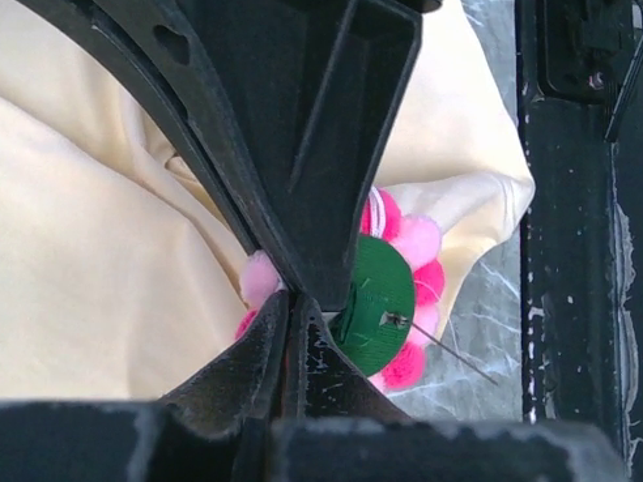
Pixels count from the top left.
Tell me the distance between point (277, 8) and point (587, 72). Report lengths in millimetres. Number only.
298
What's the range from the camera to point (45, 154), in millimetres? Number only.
260
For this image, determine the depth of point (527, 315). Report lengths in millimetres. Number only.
334
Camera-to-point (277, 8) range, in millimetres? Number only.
132
